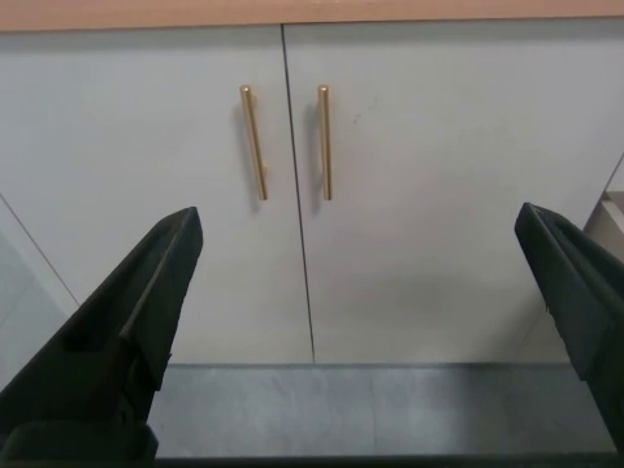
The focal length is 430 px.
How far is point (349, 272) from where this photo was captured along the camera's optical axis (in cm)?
60.6

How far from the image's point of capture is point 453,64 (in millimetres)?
394

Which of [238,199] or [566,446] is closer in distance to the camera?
[238,199]

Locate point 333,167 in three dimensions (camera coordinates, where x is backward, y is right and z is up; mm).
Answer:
(-481, 25, 76)

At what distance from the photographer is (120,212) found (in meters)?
0.54

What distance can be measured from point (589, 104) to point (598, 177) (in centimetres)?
10.6

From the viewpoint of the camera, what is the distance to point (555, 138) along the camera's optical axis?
0.45m

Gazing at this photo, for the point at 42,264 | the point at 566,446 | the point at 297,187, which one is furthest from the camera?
the point at 566,446

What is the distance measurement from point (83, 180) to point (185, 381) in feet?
1.73

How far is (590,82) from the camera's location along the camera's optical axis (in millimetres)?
403

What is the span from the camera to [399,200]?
51.3 centimetres

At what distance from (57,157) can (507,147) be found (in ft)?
1.65

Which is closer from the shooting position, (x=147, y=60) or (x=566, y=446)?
(x=147, y=60)

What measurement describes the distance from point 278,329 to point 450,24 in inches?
20.41

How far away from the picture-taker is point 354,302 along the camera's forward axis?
0.65 meters

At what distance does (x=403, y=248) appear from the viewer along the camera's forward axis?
1.874 feet

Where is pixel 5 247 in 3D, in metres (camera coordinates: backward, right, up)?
(-0.595, -0.420, -0.019)

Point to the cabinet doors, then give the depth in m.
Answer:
(436, 194), 0.504 m
